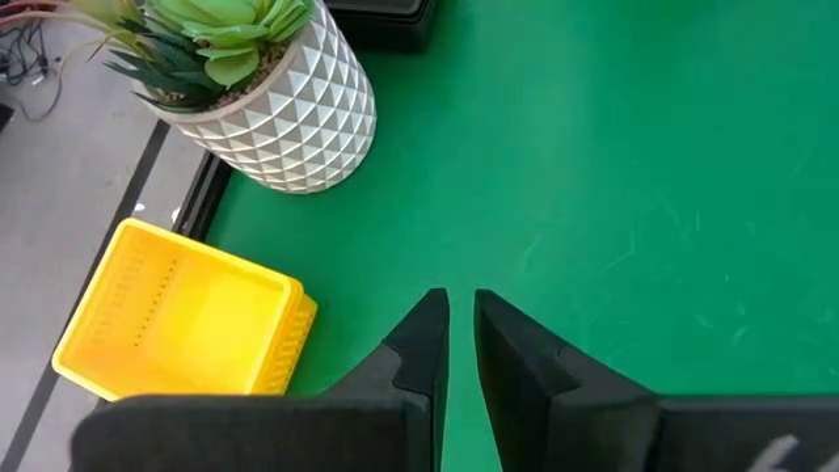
**What is the separation between the fingertips and the yellow basket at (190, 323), in mm?**
308 mm.

